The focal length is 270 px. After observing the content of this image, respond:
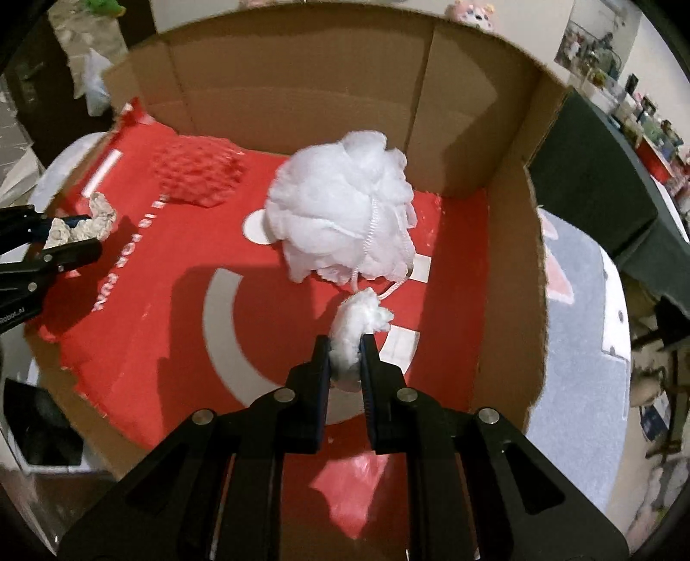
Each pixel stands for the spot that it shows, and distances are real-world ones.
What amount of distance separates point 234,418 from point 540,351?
4.23 inches

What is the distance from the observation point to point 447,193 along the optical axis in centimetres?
19.9

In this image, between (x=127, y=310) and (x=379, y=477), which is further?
(x=127, y=310)

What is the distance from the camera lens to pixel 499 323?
114mm

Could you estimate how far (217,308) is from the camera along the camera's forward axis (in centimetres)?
15.5

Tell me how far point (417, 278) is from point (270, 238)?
0.104m

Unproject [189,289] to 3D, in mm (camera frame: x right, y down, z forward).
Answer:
(-104, 10, 159)

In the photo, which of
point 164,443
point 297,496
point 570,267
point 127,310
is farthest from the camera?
point 570,267

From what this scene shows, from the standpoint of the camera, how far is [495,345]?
11.0 centimetres

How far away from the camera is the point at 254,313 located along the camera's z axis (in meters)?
0.156

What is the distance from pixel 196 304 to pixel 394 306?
0.128m

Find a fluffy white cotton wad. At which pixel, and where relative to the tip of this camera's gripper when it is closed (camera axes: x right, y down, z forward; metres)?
(357, 324), offset (0.006, -0.015, -0.012)

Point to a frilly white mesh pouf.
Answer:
[340, 207]

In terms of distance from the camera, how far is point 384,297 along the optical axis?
162mm

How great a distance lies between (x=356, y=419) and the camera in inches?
5.19

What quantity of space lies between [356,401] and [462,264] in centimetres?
10.9

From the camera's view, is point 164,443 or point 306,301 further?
point 306,301

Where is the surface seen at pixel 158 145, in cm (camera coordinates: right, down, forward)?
(-19.2, -13.6, 20.3)

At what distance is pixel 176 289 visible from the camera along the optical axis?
0.159 meters
